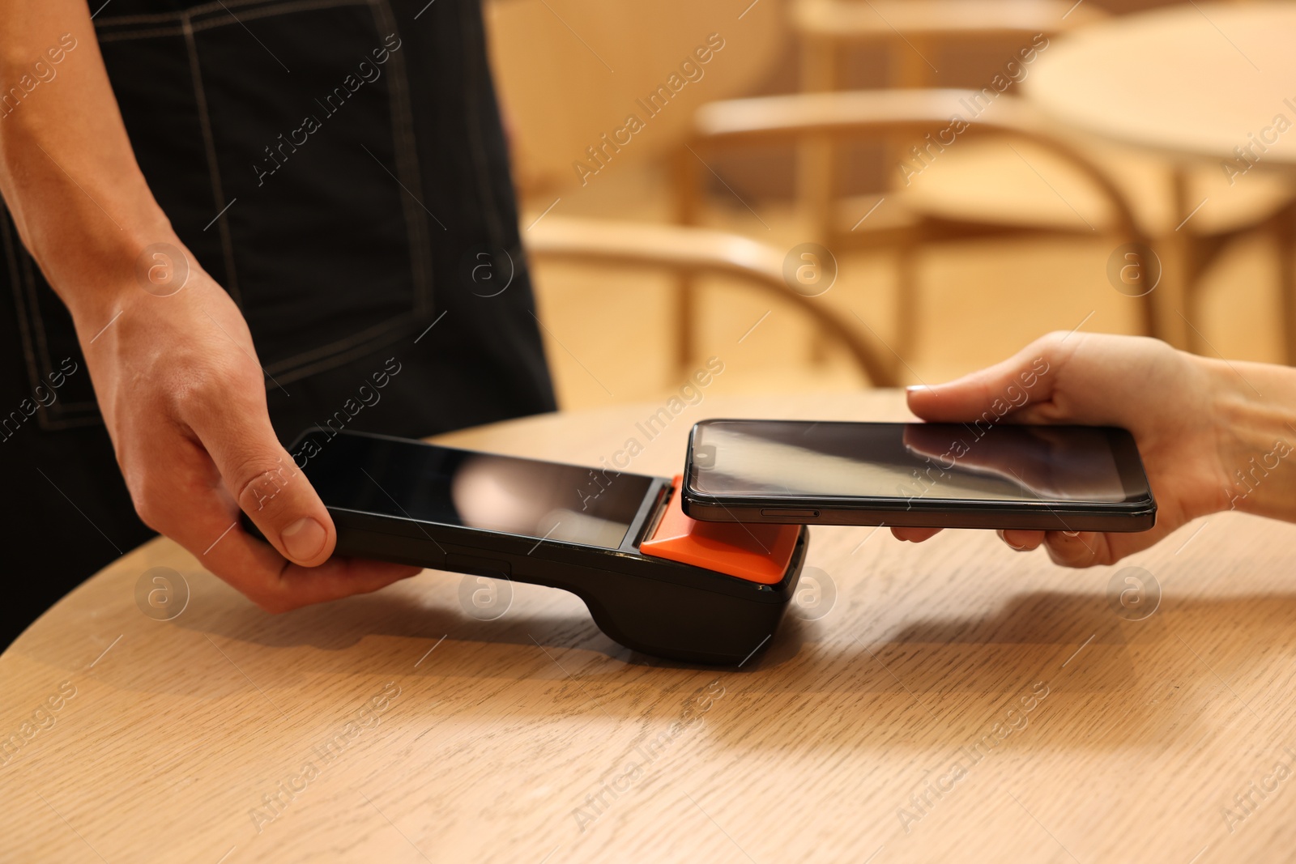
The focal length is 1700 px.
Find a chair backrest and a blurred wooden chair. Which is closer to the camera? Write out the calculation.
Chair backrest: at (879, 125), depth ≈ 181.5 cm
Blurred wooden chair: at (918, 202), depth ≈ 199.7 cm
Comparison: 181.5 < 199.7
Closer to the camera: chair backrest
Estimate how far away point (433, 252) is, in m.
1.18
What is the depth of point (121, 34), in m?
1.01
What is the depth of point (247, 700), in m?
0.84
